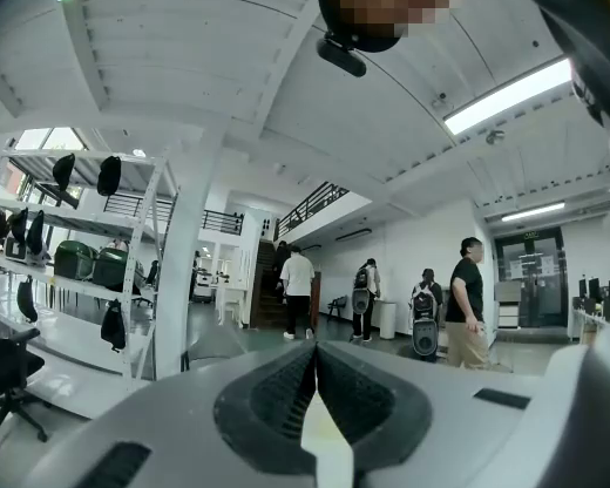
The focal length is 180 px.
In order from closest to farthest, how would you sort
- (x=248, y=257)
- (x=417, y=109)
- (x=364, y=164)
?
(x=417, y=109) < (x=364, y=164) < (x=248, y=257)

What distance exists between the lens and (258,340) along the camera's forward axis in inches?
99.53

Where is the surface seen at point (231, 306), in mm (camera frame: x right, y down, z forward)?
(-1608, 1357, 3591)

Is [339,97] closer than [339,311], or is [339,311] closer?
[339,97]

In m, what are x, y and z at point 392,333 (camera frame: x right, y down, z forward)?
(1.642, 1.687, 2.889)

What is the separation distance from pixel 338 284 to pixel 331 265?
0.64 meters

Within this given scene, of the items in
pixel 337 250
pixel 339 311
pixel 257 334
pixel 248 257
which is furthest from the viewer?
pixel 337 250

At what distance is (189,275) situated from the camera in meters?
1.36

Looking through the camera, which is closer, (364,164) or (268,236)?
(364,164)

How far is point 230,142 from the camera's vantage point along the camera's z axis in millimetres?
1767

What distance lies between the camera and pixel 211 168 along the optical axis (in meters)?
1.53

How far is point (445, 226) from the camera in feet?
8.79

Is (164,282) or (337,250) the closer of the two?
(164,282)

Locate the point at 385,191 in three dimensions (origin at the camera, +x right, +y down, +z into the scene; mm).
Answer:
(1288, -855, 2658)

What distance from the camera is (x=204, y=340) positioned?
4.077ft

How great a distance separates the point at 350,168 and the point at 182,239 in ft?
7.28

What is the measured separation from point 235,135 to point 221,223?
5.50m

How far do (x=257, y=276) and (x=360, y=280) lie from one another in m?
2.00

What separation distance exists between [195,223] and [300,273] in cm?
189.4

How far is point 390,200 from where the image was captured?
271.1 centimetres

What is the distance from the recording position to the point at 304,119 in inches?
67.22

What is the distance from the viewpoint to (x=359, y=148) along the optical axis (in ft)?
6.68

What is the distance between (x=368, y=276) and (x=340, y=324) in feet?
5.84
